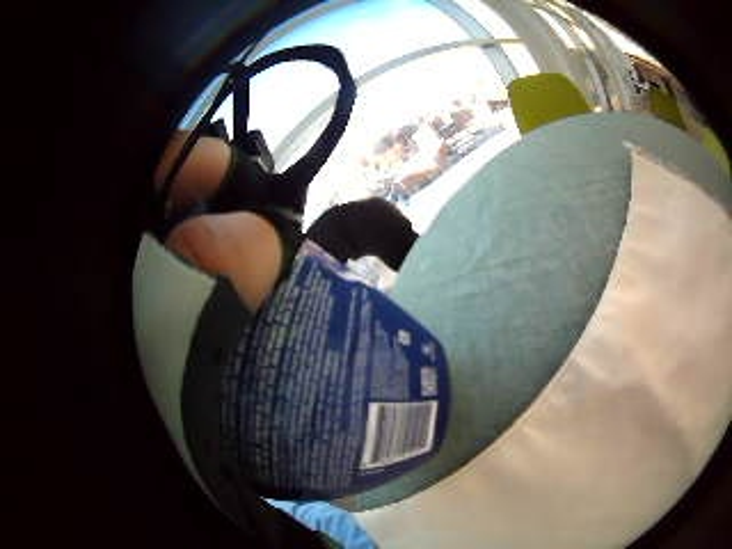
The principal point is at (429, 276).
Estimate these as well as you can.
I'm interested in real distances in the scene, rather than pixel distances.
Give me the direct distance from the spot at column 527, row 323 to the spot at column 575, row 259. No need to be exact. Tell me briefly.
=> Estimated: 6 cm.
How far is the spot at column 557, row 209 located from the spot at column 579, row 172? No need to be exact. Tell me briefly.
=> Roughly 7 cm in a straight line.
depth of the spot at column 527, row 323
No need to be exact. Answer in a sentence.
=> The depth is 10 cm.
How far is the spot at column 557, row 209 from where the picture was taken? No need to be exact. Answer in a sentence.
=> I'd say 13 cm.
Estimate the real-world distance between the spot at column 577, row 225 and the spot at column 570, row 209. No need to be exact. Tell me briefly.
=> Close to 2 cm.
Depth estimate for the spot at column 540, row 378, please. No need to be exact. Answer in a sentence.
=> The depth is 8 cm.
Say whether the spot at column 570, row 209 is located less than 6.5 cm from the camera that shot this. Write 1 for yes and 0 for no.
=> 0
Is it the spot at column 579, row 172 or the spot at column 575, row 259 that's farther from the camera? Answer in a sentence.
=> The spot at column 579, row 172 is deeper.
